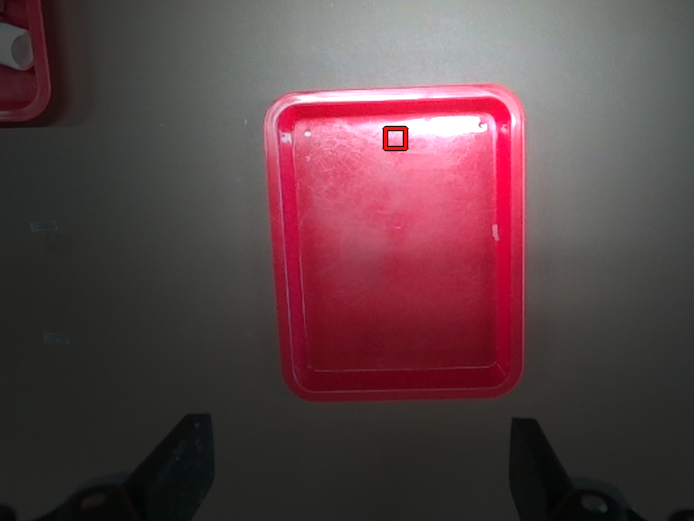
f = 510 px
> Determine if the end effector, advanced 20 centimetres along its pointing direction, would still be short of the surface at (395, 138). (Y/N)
Y.
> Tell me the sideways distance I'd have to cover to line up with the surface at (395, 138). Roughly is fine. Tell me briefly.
Roughly 1 centimetre right for the surface at (395, 138).
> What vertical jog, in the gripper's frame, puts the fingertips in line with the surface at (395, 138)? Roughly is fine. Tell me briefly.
Roughly 13 centimetres up.
